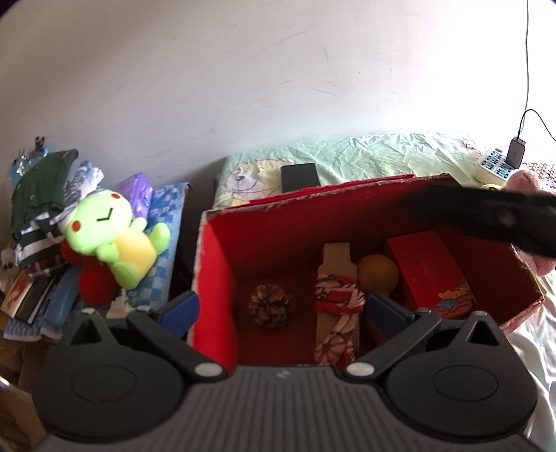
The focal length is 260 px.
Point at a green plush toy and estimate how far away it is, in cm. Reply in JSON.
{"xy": [103, 228], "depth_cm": 32.7}
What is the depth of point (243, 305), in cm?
32.3
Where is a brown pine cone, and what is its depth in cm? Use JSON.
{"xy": [269, 306], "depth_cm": 28.3}
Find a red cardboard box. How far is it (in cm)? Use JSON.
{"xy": [271, 240], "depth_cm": 30.4}
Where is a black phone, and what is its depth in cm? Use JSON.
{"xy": [300, 176], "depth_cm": 50.3}
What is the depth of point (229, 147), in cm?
62.7
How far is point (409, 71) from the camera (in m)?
0.51
